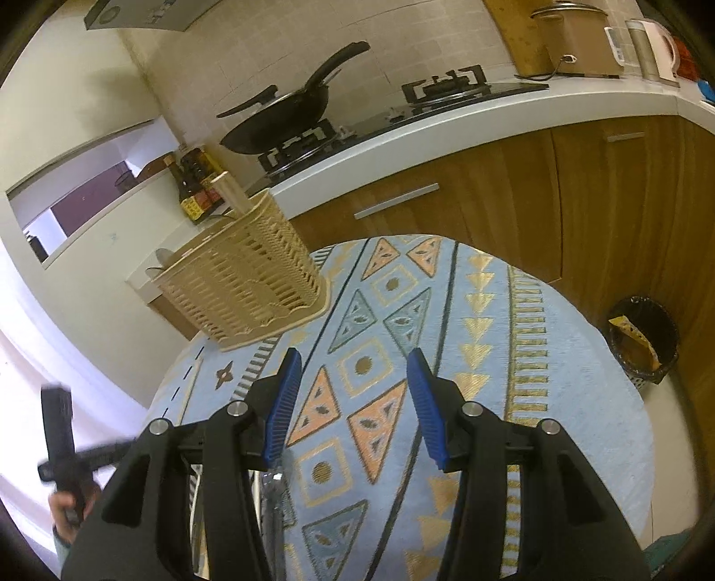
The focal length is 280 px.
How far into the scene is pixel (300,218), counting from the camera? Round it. 45 cm, roughly.
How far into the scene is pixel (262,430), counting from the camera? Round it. 7 cm, roughly.
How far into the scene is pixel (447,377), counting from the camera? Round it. 20 cm, roughly.
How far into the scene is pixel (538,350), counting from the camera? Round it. 17 cm, roughly.
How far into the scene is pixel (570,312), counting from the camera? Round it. 18 cm, roughly.
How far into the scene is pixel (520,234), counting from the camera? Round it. 45 cm, roughly.
